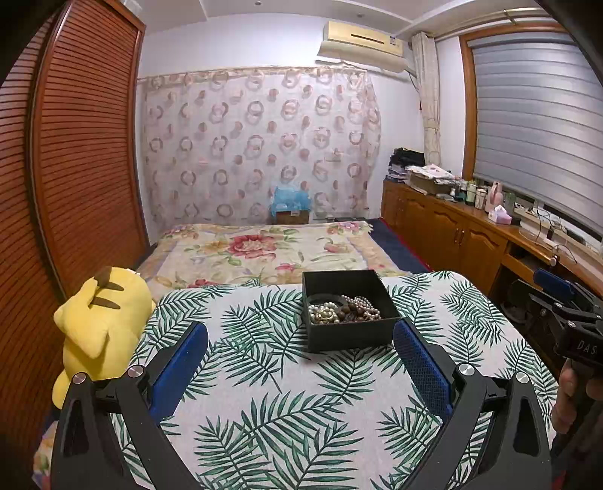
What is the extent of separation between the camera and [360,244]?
51.54 inches

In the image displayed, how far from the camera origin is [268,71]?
5.188ft

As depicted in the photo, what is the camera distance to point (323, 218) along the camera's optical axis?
2298 millimetres

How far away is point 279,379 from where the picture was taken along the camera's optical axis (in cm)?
26.6

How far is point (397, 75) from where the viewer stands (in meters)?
1.729

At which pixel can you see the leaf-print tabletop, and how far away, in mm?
(264, 396), 242 mm

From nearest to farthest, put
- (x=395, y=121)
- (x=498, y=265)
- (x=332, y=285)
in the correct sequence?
(x=332, y=285) < (x=498, y=265) < (x=395, y=121)

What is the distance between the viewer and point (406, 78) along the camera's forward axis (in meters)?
1.745

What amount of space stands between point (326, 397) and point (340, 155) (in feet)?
7.088

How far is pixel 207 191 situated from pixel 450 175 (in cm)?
216.1

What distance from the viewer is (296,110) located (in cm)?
181.0

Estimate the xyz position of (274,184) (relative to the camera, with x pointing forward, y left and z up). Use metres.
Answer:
(2.102, 0.253, 0.676)

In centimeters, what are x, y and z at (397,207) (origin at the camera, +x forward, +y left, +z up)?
(206.5, -92.7, 47.0)

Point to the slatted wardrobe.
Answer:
[83,158]

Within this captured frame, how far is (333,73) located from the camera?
1670 millimetres

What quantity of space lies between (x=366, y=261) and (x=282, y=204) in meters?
1.211

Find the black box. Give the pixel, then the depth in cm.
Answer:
[349,315], 33.8 cm

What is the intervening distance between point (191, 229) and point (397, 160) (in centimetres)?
195.4

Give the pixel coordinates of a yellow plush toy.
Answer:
(100, 324)

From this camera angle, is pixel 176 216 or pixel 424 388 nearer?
pixel 424 388

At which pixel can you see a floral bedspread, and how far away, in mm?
[260,251], 1208 mm

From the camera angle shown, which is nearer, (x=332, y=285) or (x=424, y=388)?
(x=424, y=388)
